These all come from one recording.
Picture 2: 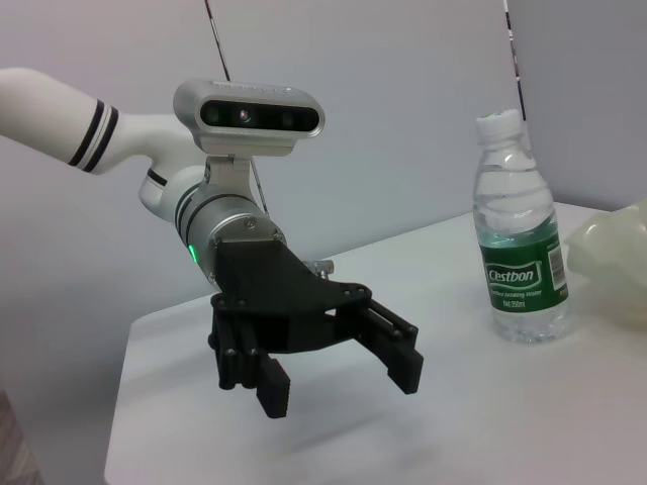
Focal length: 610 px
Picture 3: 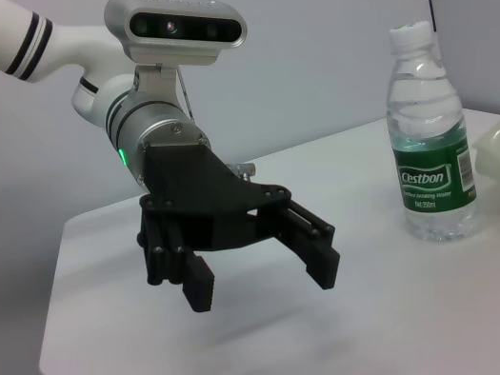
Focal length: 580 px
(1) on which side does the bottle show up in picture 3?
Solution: Right.
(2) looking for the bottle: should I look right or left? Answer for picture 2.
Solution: Right.
